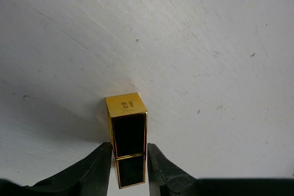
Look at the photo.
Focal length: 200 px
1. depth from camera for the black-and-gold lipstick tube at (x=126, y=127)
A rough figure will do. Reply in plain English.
I'd say 12 centimeters.
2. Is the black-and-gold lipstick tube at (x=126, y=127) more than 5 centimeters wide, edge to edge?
No.
